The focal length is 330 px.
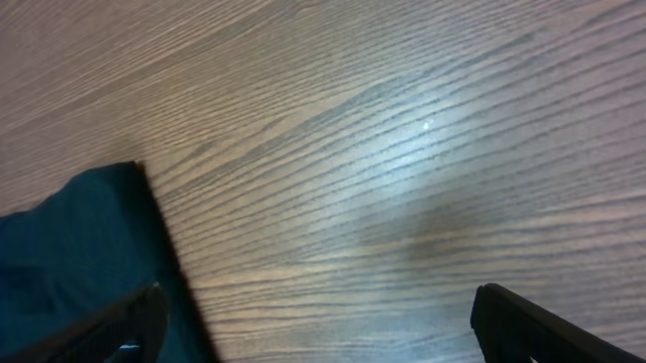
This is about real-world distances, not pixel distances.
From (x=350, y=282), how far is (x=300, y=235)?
0.181ft

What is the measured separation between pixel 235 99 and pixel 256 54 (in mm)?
43

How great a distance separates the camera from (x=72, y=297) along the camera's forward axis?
0.340 meters

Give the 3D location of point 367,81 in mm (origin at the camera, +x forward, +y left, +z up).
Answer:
(255, -37, 77)

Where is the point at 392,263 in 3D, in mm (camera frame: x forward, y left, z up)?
(248, -55, -63)

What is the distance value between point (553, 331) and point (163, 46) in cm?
35.5

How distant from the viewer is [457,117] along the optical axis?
0.235 m

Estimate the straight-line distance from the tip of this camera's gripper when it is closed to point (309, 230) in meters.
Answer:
0.173

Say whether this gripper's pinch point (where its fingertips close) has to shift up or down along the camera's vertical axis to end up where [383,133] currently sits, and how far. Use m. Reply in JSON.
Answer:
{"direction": "up", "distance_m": 0.071}

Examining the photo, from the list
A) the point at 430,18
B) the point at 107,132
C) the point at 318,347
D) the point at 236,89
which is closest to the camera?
the point at 430,18

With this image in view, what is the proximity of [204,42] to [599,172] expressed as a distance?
32.5 centimetres

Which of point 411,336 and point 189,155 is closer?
point 411,336

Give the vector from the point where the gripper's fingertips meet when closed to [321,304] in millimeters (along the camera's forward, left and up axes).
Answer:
(170, -1, -65)

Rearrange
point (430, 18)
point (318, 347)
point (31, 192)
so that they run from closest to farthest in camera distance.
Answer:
1. point (430, 18)
2. point (318, 347)
3. point (31, 192)

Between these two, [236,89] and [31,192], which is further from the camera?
[31,192]

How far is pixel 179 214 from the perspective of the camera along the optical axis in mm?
306

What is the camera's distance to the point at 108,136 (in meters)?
0.332

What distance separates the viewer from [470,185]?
0.233 m

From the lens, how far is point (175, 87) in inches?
12.14

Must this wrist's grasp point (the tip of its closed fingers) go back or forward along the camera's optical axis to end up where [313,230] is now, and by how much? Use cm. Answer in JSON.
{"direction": "forward", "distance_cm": 17.2}

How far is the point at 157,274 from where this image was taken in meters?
0.296

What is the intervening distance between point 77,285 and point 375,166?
330mm

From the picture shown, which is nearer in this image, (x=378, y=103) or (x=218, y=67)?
(x=378, y=103)

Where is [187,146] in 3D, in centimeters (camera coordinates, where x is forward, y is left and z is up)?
(30.4, 12.3, 3.1)

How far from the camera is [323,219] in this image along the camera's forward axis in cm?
26.4

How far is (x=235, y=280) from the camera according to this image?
0.944ft

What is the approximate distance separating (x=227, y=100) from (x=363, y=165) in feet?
0.446
